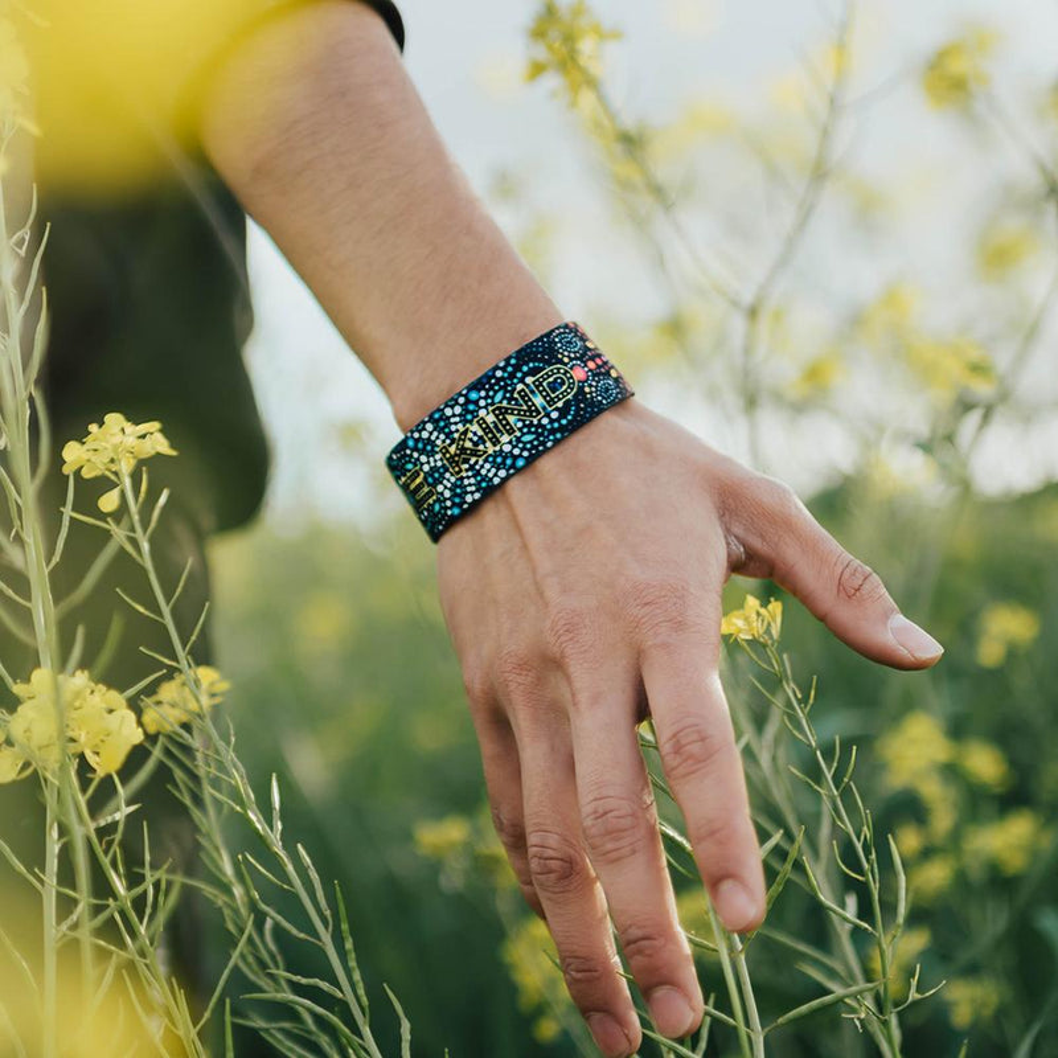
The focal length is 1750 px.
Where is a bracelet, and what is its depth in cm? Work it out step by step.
Location: (503, 423)
Opposite edges: (405, 495), (601, 352)
Size in the image = √((601 - 405)² + (495 - 352)²) = 243 px
Actual size ≈ 6.6 cm
Distance from the camera = focal length · actual size / size in the image = 1750 · 6.6 / 243 = 47.5 cm
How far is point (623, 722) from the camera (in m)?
0.430
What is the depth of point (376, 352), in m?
0.495
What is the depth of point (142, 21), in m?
0.521
